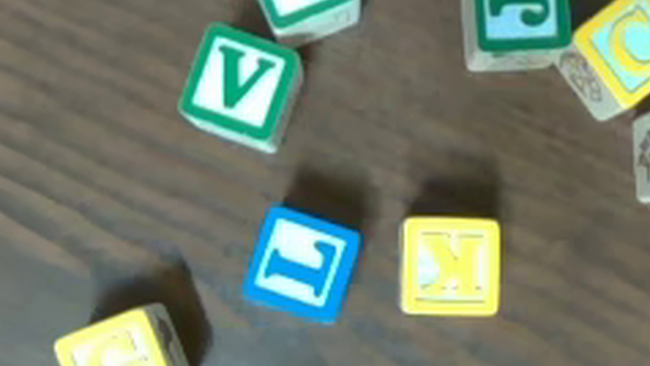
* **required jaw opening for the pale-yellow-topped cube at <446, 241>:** 3 cm
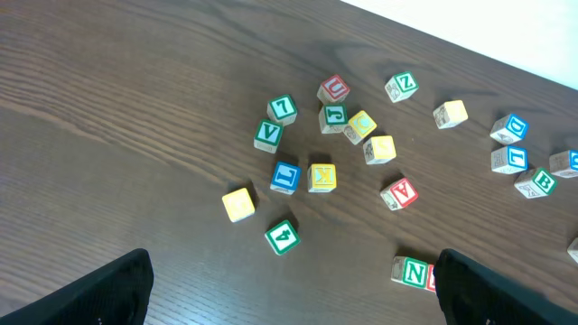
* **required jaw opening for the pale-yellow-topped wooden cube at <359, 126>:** 4 cm
